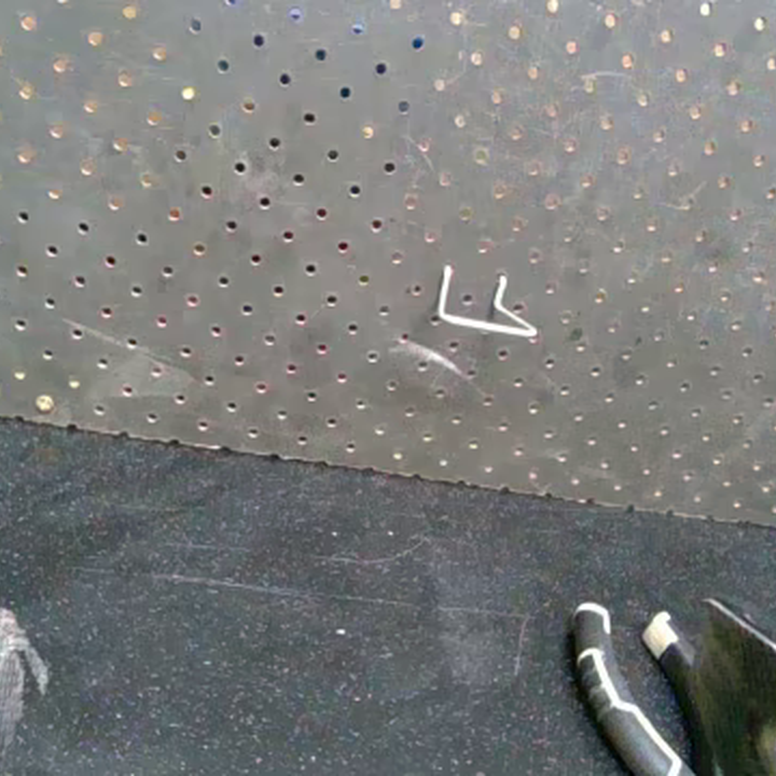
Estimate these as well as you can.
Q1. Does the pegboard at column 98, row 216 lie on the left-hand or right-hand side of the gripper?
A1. Left.

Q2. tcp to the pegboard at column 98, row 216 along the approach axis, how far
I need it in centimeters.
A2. 23.6 cm.

